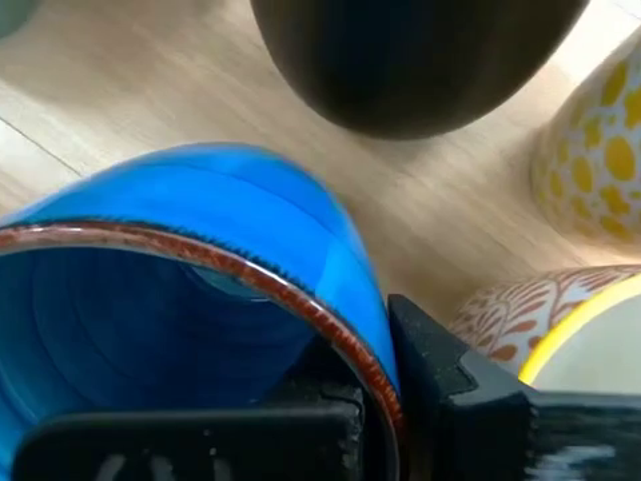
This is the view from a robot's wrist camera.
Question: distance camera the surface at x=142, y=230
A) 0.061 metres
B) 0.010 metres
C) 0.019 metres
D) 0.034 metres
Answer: A)

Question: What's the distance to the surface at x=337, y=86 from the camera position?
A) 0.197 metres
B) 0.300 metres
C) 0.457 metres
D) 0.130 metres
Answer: D)

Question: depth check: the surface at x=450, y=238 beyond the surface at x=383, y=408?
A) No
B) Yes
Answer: B)

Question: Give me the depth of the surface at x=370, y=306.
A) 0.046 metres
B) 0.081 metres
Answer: B)

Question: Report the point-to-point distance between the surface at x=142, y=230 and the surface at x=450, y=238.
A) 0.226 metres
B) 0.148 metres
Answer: B)

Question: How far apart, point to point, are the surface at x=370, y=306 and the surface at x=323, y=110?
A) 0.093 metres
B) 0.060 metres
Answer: A)

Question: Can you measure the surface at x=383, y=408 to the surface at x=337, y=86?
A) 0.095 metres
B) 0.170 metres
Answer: A)

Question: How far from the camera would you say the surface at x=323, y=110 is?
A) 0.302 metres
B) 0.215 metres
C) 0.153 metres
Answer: C)

